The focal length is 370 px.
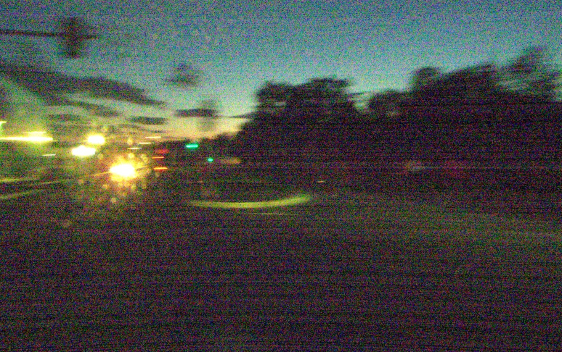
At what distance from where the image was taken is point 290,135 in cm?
5246

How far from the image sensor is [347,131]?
4210 centimetres

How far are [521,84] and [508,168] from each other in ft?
24.0

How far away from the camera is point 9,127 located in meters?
44.8

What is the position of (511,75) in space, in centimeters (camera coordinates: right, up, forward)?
(1486, 630, 2530)

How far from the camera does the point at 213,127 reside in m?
13.6

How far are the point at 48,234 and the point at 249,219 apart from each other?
4.51 metres

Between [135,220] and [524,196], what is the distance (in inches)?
690

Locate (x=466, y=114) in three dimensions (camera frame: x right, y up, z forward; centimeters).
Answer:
(1372, 439, 2875)

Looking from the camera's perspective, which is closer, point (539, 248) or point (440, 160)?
point (539, 248)

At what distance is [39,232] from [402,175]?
24575mm

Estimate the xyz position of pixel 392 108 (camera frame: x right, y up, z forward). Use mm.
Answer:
(18204, 10690, 62973)

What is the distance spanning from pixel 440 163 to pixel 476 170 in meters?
3.11

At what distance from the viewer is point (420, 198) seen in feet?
55.5

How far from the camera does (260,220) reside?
30.5ft

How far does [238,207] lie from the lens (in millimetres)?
11530

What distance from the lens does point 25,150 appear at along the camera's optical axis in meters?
51.5

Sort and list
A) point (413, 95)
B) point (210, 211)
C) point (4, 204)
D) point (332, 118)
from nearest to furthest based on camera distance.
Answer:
point (210, 211) → point (4, 204) → point (332, 118) → point (413, 95)

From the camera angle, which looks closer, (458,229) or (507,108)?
(458,229)

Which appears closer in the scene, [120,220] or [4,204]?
[120,220]

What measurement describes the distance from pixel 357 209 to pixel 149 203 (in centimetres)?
716

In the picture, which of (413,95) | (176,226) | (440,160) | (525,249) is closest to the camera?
(525,249)

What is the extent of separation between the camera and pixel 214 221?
9050 mm
